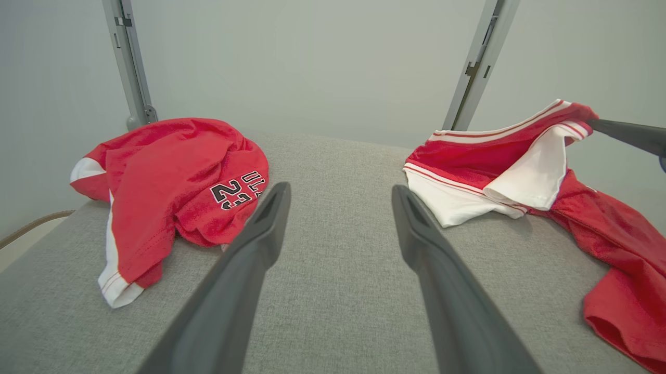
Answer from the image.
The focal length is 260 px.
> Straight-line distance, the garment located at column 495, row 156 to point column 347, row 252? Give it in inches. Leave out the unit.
9.9
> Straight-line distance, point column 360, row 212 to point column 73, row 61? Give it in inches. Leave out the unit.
27.3
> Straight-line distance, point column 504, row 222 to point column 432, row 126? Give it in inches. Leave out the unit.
22.1
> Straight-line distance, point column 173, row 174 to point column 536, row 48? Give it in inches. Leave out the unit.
35.3
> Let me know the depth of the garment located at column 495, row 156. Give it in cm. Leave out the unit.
34.1
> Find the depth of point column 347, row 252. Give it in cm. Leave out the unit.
23.9
